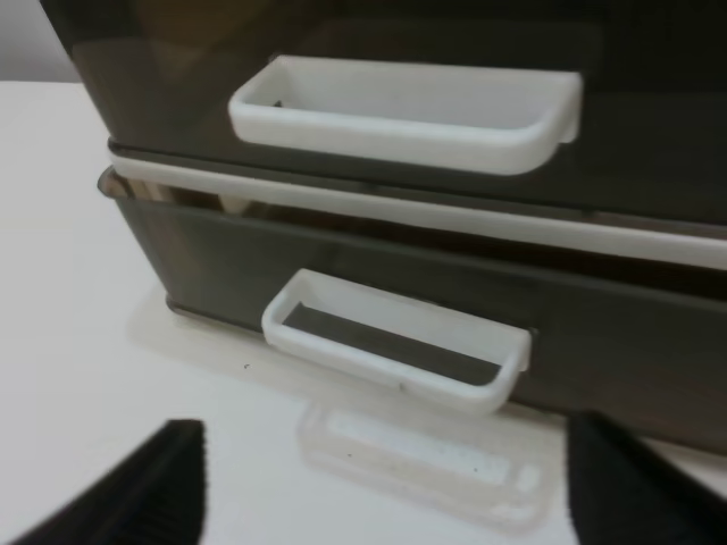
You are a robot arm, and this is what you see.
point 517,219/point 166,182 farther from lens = point 166,182
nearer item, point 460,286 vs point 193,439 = point 193,439
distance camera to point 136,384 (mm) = 359
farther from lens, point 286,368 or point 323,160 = point 286,368
